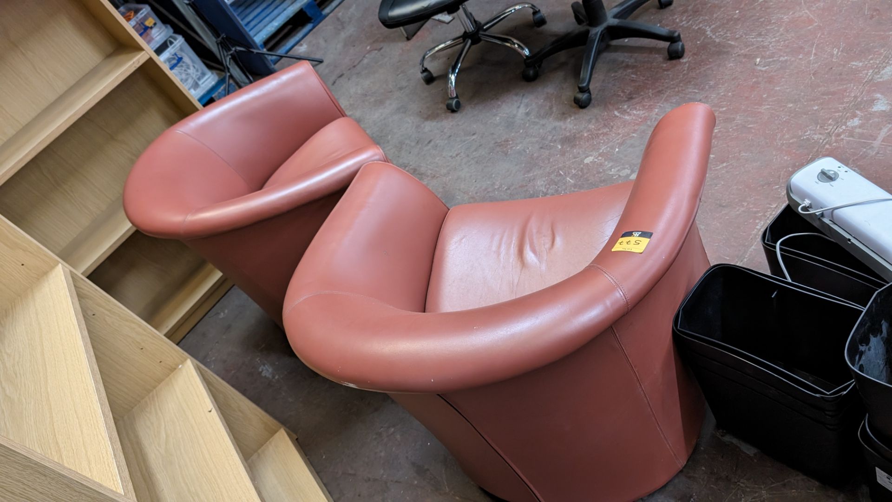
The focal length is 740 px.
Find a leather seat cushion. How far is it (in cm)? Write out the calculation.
Position in the image: (518, 246)
Edge pixels: (429, 285), (627, 197)
Apparent span = sqrt((627 - 429)**2 + (285 - 197)**2) = 217 px
True span ~ 44.3 cm
Distance = focal length * true span / apparent span = 740 * 44.3 / 217 = 151.1 cm
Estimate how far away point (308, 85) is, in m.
2.164
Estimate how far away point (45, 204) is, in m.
2.145
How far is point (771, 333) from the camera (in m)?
1.416
